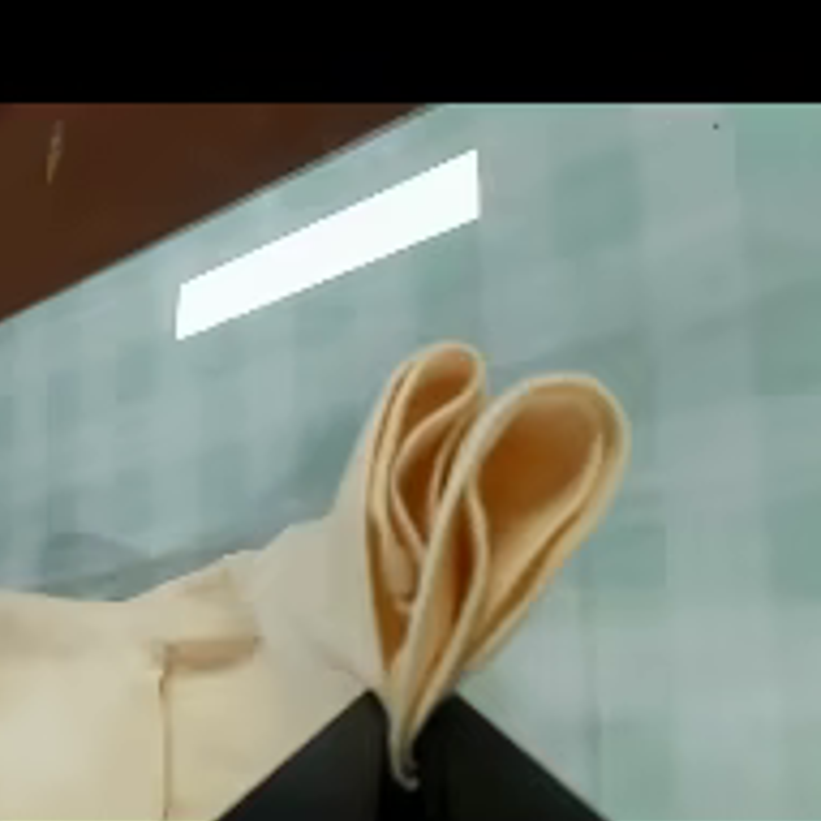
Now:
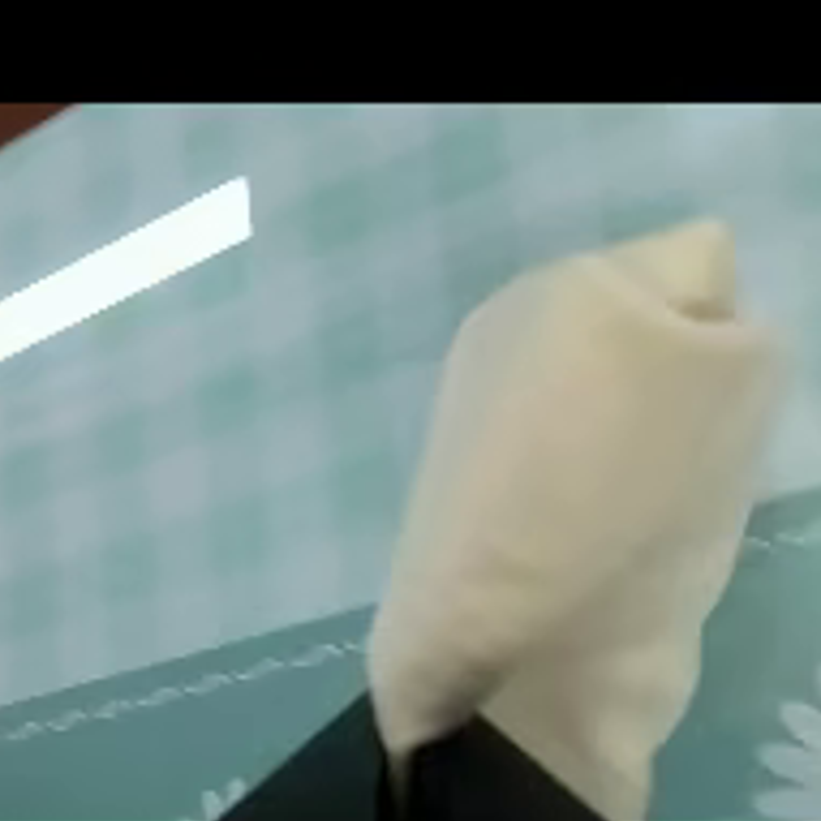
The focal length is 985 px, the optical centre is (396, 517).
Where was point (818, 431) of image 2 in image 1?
out of view
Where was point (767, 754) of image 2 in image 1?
out of view
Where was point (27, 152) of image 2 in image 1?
[282, 230]
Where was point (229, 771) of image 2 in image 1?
out of view
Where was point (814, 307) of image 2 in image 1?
out of view
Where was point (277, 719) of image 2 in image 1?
out of view
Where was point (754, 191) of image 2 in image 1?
out of view
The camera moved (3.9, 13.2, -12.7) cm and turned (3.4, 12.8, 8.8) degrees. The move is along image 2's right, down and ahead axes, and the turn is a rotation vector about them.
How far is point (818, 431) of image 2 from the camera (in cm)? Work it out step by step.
Same point in image 1: out of view, so can't triangulate
Depth by eye: about 40.2 cm
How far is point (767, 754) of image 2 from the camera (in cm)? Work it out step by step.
Same point in image 1: out of view, so can't triangulate
Depth by eye: about 40.2 cm
